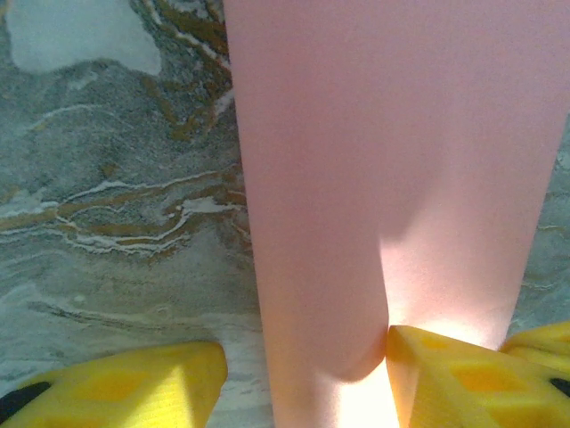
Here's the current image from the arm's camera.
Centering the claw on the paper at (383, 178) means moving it 0.020 m to the right and 0.045 m up.
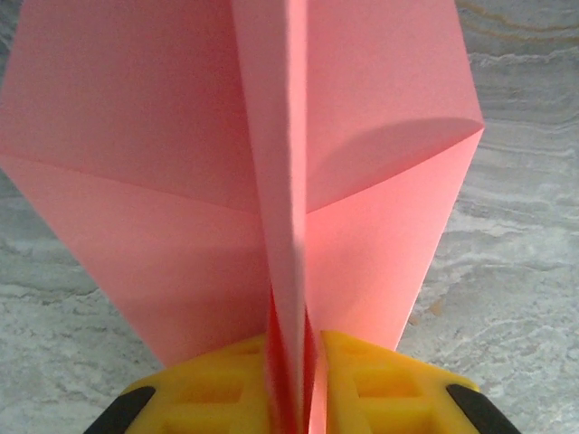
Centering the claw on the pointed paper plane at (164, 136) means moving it 0.031 m to the left and 0.054 m up.
